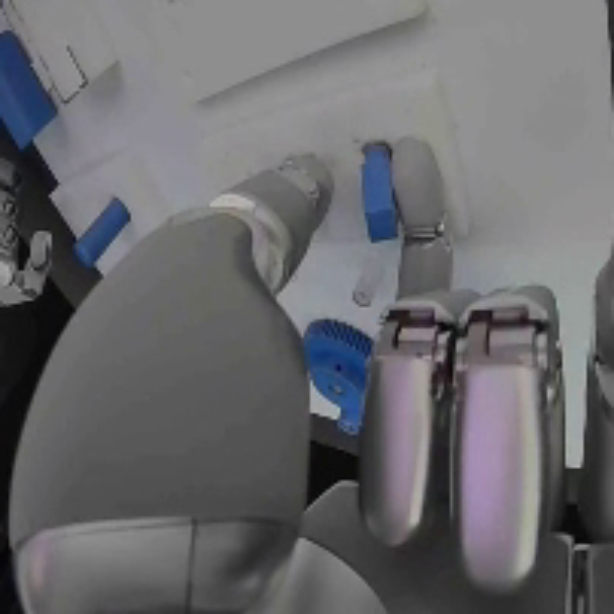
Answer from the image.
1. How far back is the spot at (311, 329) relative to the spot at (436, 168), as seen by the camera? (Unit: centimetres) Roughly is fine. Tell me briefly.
Approximately 12 centimeters.
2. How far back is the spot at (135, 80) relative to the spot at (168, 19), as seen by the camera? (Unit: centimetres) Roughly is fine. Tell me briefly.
Approximately 4 centimeters.
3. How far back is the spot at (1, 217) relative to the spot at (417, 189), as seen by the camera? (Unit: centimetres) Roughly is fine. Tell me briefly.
Approximately 19 centimeters.
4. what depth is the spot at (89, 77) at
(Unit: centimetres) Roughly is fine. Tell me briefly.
Somewhere near 17 centimeters.
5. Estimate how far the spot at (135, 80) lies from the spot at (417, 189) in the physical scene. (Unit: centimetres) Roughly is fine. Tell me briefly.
15 centimeters or so.
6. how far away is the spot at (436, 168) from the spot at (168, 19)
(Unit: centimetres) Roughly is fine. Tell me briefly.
Around 11 centimeters, point to point.
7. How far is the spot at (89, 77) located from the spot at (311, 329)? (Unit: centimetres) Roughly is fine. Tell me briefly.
16 centimeters or so.
